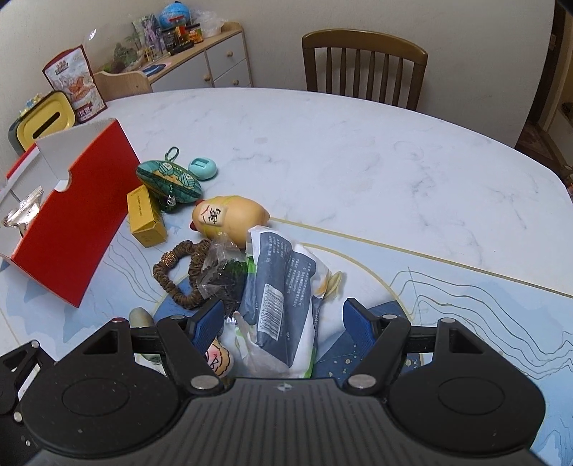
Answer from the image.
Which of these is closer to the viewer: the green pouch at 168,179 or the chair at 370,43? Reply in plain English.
That's the green pouch.
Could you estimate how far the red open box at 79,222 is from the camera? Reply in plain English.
I'd say 9.2 inches.
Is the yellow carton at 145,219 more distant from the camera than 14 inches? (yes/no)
no
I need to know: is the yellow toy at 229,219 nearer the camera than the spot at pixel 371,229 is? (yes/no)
yes
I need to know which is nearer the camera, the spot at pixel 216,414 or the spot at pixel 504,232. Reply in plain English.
Should be the spot at pixel 216,414.
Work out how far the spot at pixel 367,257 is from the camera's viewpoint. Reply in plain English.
The camera is 9.7 inches from the spot at pixel 367,257.
